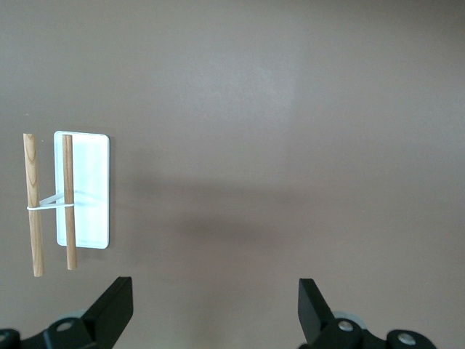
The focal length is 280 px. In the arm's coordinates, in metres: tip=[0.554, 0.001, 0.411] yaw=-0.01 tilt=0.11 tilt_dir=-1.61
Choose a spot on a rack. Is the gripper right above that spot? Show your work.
Rack: pixel (69, 192)
Where the gripper would land: (230, 167)
Gap right in the image ≈ -0.270 m
Gap up in the image ≈ -0.018 m
Image right, in the arm's axes = (cos(yaw), sin(yaw)) = (cos(-0.01), sin(-0.01)) = (1.000, -0.010)
Image up, in the arm's axes = (-sin(yaw), cos(yaw)) = (0.010, 1.000)
Move = gap right × image right + gap up × image up = -0.270 × (1.000, -0.010) + (-0.018) × (0.010, 1.000) = (-0.270, -0.015) m
Goal = tip + move = (0.554, 0.001) + (-0.270, -0.015) = (0.284, -0.014) m
Length of the move = √((-0.270)² + (-0.015)²) = 0.270 m
Lined up (within 0.02 m)? 0.270 ≥ 0.02, so no
